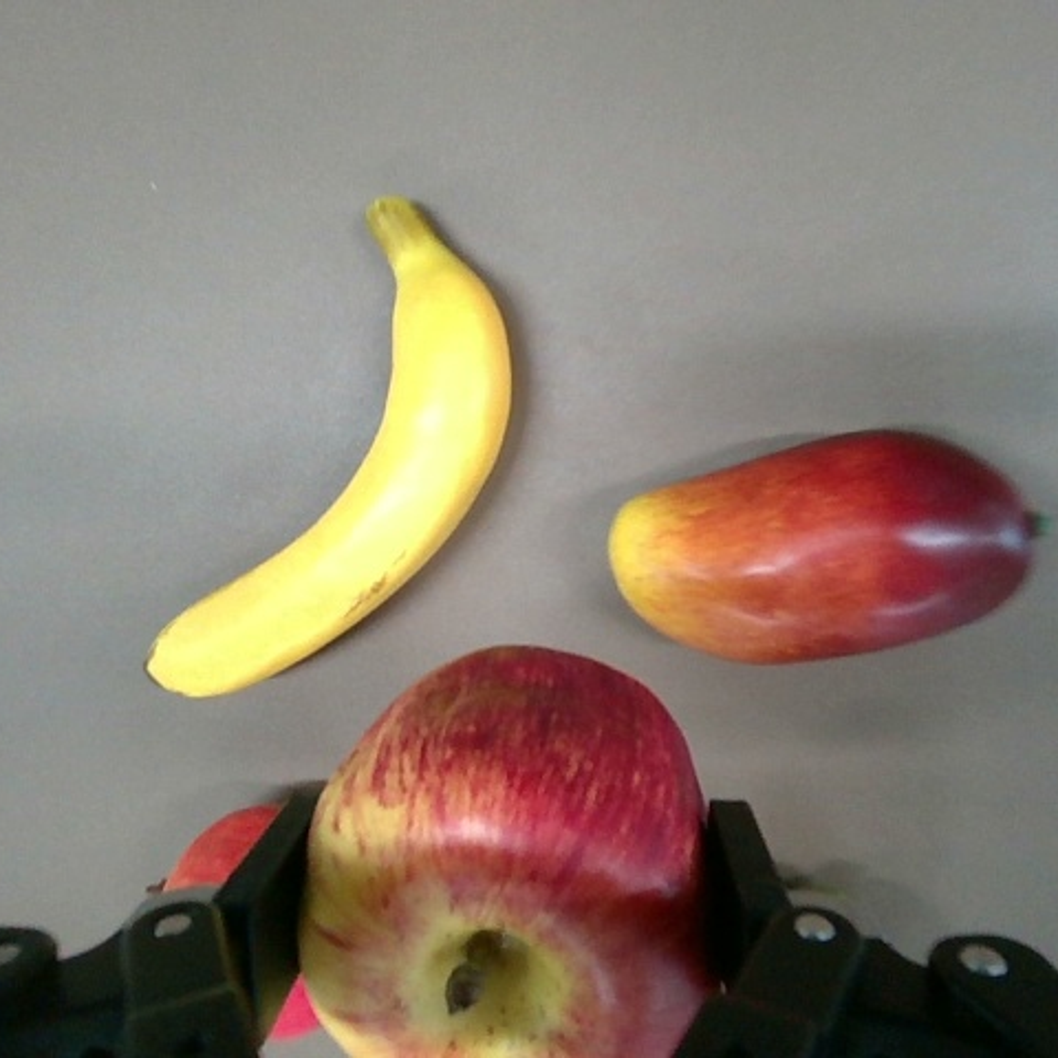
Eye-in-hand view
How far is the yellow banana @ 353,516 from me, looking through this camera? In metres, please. The distance between the lens and the yellow banana @ 353,516 is 0.269 metres.
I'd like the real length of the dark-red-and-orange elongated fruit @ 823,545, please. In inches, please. The physical length of the dark-red-and-orange elongated fruit @ 823,545 comes to roughly 4.5 inches.
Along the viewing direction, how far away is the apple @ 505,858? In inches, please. The camera sees the apple @ 505,858 at a depth of 4.8 inches.
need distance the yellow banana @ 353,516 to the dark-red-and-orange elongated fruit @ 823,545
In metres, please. Measured in 3D, the distance from the yellow banana @ 353,516 to the dark-red-and-orange elongated fruit @ 823,545 is 0.142 metres.
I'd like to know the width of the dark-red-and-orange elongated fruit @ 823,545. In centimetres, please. The dark-red-and-orange elongated fruit @ 823,545 is approximately 6.2 centimetres in width.
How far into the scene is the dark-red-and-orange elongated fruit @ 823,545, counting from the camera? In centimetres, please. The dark-red-and-orange elongated fruit @ 823,545 sits 23.1 centimetres from the camera.
